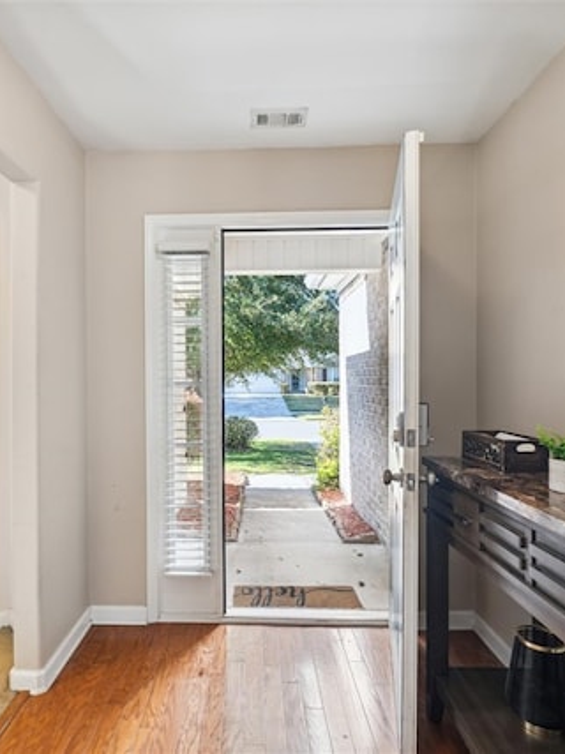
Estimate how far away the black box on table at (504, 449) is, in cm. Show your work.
Endpoints: (461, 447), (548, 456)
Real size ≈ 28.2 cm
Size in the image = √((548 − 461)² + (456 − 447)²) = 87 px
Focal length ≈ 480 px
Distance = focal length × real size ÷ size in the image = 480 × 28.2 ÷ 87 = 155.6 cm
